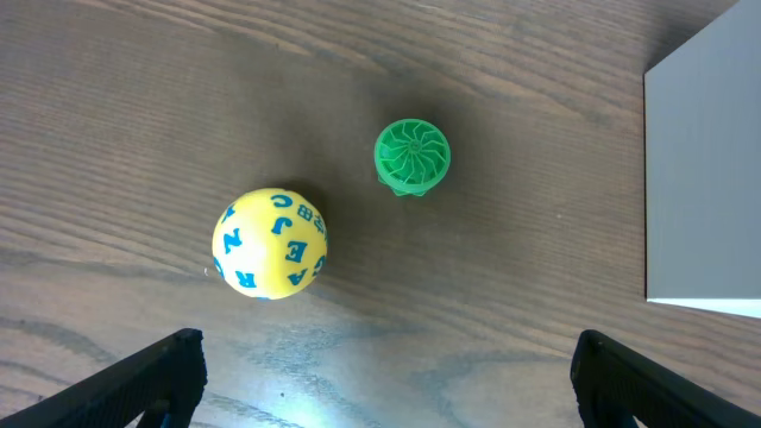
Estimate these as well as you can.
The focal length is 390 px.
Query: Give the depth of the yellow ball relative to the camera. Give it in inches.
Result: 8.0
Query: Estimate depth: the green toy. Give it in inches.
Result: 10.2
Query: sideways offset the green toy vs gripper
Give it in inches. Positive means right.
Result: +0.7
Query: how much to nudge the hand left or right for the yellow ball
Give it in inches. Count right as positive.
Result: -2.3
